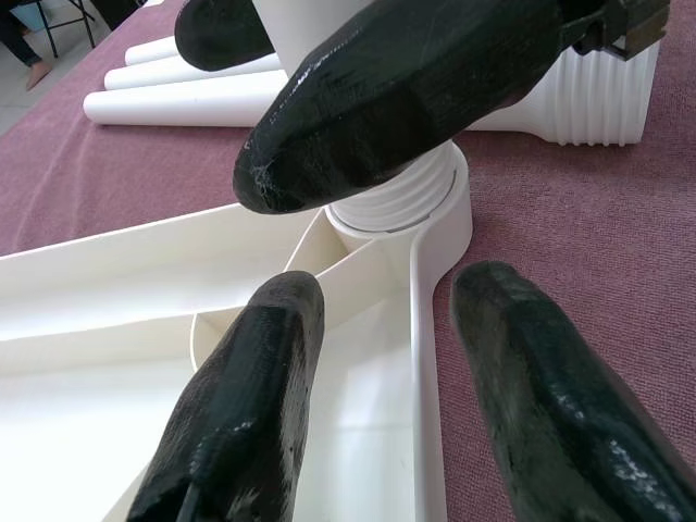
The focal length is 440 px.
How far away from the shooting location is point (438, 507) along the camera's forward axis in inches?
4.17

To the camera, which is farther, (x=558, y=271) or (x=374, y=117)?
(x=558, y=271)

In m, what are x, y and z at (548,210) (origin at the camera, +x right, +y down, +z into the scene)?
(0.071, -0.018, 0.158)

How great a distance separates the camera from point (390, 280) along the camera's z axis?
151 millimetres

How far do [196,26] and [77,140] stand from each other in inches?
9.60

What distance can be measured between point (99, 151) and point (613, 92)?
1.024 feet

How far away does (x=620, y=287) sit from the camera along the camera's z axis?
133 mm

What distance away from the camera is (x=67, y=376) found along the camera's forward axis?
189 millimetres

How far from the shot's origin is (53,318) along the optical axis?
0.219m

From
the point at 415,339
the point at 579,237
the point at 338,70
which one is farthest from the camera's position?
the point at 579,237

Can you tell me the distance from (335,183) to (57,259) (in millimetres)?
189

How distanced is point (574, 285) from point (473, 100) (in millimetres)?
88

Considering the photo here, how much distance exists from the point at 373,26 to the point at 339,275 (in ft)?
0.281

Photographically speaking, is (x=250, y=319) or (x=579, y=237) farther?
(x=579, y=237)

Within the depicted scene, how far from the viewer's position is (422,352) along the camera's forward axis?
0.397ft

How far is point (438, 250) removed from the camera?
14.1 cm

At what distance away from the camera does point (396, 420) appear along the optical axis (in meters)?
0.130

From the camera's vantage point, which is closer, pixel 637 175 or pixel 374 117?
pixel 374 117

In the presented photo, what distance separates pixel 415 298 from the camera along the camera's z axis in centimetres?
13.3

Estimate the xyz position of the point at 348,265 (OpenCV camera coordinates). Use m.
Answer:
(-0.001, 0.002, 0.143)

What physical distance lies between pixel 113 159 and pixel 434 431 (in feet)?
0.913

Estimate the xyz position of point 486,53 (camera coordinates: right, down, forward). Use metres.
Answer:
(0.022, -0.033, 0.070)

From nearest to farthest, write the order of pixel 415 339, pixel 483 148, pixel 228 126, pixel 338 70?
1. pixel 338 70
2. pixel 415 339
3. pixel 483 148
4. pixel 228 126
